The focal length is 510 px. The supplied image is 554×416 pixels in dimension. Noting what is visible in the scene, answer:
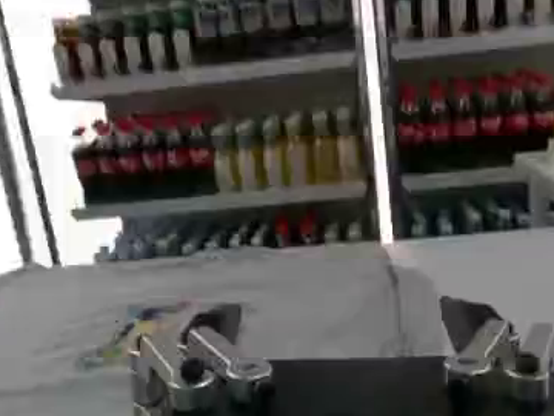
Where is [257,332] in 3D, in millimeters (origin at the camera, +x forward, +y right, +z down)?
(495, -17, 119)

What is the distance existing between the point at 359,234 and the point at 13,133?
1.639 metres

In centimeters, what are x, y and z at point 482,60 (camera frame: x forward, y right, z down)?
(157.2, 65.9, -47.1)

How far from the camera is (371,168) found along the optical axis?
1.321 m

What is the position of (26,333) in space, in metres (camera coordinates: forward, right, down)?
(0.574, -0.266, 0.134)

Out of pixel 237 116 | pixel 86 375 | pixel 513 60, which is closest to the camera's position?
pixel 86 375

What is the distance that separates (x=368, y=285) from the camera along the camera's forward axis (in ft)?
1.841

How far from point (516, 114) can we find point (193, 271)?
1.033m

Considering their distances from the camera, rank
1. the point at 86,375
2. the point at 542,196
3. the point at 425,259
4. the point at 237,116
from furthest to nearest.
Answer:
the point at 237,116 > the point at 542,196 > the point at 425,259 > the point at 86,375

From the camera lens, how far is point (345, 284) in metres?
0.575

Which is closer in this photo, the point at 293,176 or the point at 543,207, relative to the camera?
the point at 543,207

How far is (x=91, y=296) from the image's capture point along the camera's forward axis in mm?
656

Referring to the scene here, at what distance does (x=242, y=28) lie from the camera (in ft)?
4.714

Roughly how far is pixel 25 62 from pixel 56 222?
678mm

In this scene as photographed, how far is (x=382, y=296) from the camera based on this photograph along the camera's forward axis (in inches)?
20.82

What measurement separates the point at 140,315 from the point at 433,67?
4.322ft

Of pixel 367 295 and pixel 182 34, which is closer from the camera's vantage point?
pixel 367 295

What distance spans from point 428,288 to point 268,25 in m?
1.089

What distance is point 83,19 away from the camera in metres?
1.531

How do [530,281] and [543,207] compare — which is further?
[543,207]

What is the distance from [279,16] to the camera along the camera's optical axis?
1410 mm

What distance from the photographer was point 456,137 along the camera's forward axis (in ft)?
4.459

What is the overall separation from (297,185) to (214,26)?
1.641ft
